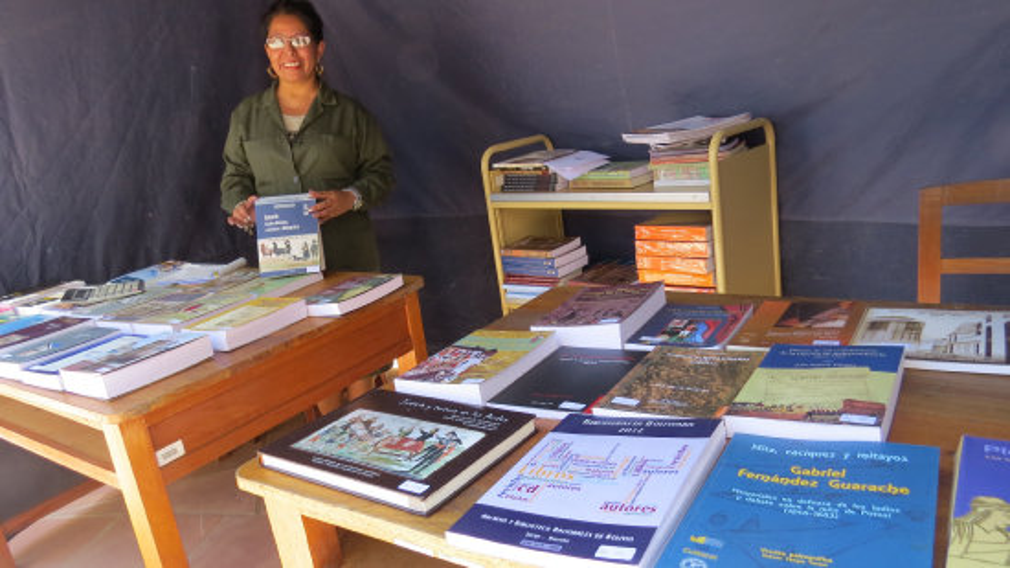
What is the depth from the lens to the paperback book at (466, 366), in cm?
136.9
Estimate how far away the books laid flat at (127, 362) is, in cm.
158.7
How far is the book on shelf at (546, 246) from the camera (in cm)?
313.7
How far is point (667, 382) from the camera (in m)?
1.208
